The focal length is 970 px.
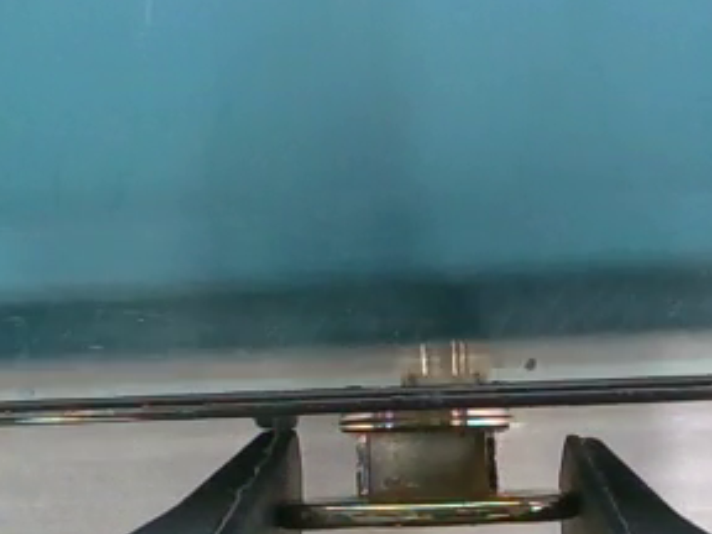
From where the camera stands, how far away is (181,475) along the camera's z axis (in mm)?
259

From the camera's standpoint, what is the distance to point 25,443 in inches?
10.49

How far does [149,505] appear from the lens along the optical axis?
259 mm

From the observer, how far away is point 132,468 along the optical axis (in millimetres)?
261

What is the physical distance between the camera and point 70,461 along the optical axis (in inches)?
10.40

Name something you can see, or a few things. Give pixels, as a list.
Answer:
- small metal pull ring (401, 515)

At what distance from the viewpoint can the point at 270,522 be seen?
121 millimetres

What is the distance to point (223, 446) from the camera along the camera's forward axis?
0.849ft

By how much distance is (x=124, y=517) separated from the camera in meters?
0.259
